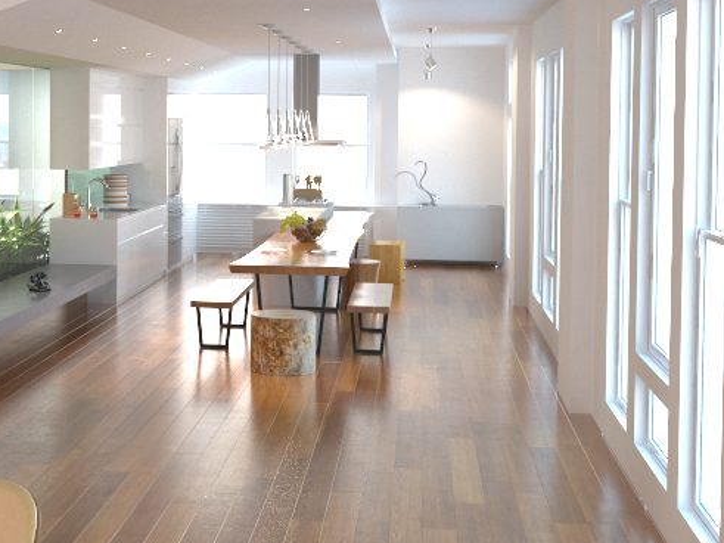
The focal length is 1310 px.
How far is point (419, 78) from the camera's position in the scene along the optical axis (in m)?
16.6

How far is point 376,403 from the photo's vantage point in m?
8.36

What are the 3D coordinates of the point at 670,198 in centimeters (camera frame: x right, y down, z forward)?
(139, -34, 615)

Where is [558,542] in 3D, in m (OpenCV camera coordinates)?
(0.81, 1.13, 5.75)

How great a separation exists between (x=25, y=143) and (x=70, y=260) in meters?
1.38

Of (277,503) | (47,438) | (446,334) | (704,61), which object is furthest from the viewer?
(446,334)

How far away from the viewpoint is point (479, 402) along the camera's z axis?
8500 mm

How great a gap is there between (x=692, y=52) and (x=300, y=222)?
6.41m

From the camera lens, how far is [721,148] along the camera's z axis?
5301 millimetres

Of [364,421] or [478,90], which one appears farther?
[478,90]

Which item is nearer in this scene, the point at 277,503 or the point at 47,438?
the point at 277,503

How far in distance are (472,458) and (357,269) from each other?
5340mm

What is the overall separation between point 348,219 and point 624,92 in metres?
7.17

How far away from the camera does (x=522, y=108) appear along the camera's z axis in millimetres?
12742

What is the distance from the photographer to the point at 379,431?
7.61m

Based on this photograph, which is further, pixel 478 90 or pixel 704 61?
pixel 478 90

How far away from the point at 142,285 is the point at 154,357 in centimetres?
414

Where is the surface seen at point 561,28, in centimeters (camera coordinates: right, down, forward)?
(150, -184, 1002)

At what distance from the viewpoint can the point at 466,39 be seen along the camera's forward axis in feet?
48.4

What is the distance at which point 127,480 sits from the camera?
253 inches

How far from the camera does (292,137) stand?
1164 centimetres

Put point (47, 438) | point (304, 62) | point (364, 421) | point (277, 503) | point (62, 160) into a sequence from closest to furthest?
point (277, 503)
point (47, 438)
point (364, 421)
point (62, 160)
point (304, 62)

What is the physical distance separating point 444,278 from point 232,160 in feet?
12.7
